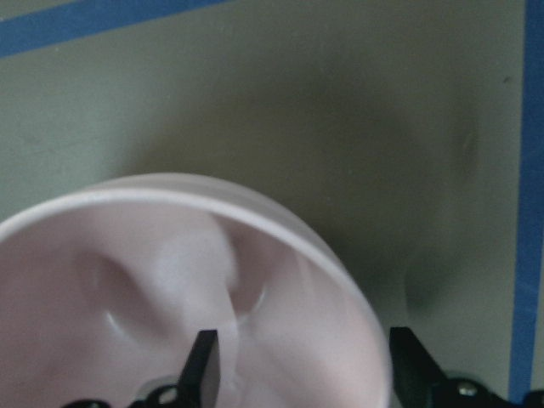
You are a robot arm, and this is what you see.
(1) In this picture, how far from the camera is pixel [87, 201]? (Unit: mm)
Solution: 81 mm
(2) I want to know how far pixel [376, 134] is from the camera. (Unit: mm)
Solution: 131 mm
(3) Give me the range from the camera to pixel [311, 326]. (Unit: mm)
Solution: 123 mm
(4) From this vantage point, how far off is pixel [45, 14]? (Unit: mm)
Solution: 118 mm
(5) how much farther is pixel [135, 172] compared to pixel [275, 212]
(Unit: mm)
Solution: 22 mm
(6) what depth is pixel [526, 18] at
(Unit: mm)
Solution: 117 mm
